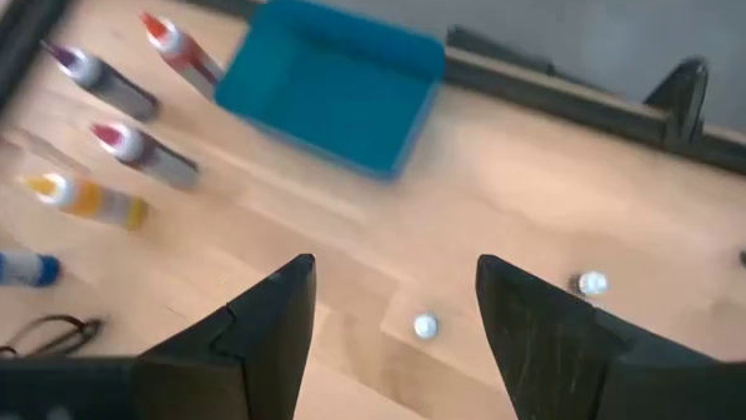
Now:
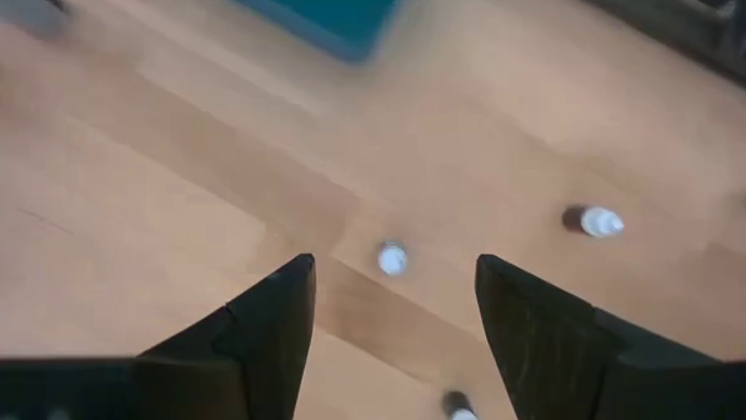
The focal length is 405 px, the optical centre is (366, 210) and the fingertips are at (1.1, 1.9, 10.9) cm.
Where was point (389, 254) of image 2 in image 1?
[421, 321]
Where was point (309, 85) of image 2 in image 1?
[358, 202]
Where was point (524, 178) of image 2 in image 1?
[528, 254]
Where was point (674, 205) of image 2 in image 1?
[666, 267]
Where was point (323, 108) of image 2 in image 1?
[370, 217]
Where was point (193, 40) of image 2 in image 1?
[279, 180]
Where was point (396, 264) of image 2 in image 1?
[427, 328]
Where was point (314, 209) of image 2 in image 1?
[364, 292]
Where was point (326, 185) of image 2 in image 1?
[373, 273]
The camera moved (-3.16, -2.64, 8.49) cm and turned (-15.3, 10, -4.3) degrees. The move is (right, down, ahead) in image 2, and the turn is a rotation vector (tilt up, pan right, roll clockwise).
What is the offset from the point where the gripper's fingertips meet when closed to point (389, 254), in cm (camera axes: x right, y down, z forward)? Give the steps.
In image 1: (421, 321)
Lens distortion: small
With the camera's turn undone = (421, 321) rotated by (15.3, -10, 4.3) degrees = (345, 211)
Parallax in x = 345 − 389 = -44 px
Pixels from centre = 345 − 366 = -21 px
Depth = (focal length × move right − pixels from centre × move ahead) ÷ parallax = (405 × (-3.16) − (-21) × 8.49) ÷ (-44) = (-1279.8 − (-178.29)) ÷ (-44) = -1101.51 ÷ (-44) = 25.0 cm
Right of the camera = (x − centre x) × depth ÷ focal length = (389 − 366) × 25.0 ÷ 405 = 1.4 cm
Down from the camera = (y − centre y) × depth ÷ focal length = (254 − 210) × 25.0 ÷ 405 = 2.7 cm
From the fingertips = (right, down, depth) − fingertips = (1.4, 2.7, 25.0) − (1.1, 1.9, 10.9) = (0.3, 0.8, 14.1) cm
Between the fingers? no
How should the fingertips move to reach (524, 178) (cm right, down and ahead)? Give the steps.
In image 1: (528, 254)
Lens distortion: small
With the camera's turn undone = (528, 254) rotated by (15.3, -10, 4.3) degrees = (451, 154)
Parallax in x = 451 − 524 = -73 px
Pixels from centre = 451 − 366 = 85 px
Depth = (focal length × move right − pixels from centre × move ahead) ÷ parallax = (405 × (-3.16) − 85 × 8.49) ÷ (-73) = (-1279.8 − 721.65) ÷ (-73) = -2001.45 ÷ (-73) = 27.4 cm
Right of the camera = (x − centre x) × depth ÷ focal length = (524 − 366) × 27.4 ÷ 405 = 10.7 cm
Down from the camera = (y − centre y) × depth ÷ focal length = (178 − 210) × 27.4 ÷ 405 = -2.2 cm
From the fingertips = (right, down, depth) − fingertips = (10.7, -2.2, 27.4) − (1.1, 1.9, 10.9) = (9.6, -4.1, 16.5) cm
Between the fingers? no
